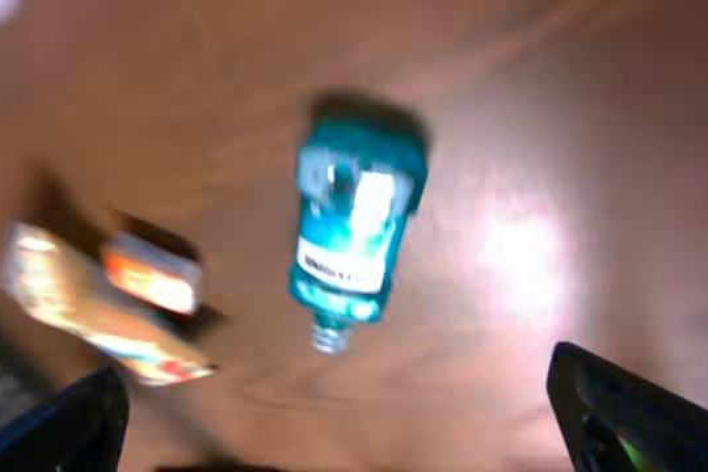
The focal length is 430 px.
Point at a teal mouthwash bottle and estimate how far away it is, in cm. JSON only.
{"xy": [361, 169], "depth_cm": 24.3}
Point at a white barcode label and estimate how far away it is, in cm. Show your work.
Location: (352, 273)
Edges: (297, 257), (383, 277)
Span in pixels = sqrt((383 - 297)^2 + (277 - 257)^2) = 88 px
Actual span ≈ 6.0 cm
Distance from the camera = focal length * actual span / span in pixels = 430 * 6.0 / 88 = 29.3 cm
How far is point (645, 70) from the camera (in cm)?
19.9
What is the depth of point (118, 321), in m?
0.377
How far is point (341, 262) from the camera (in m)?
0.280
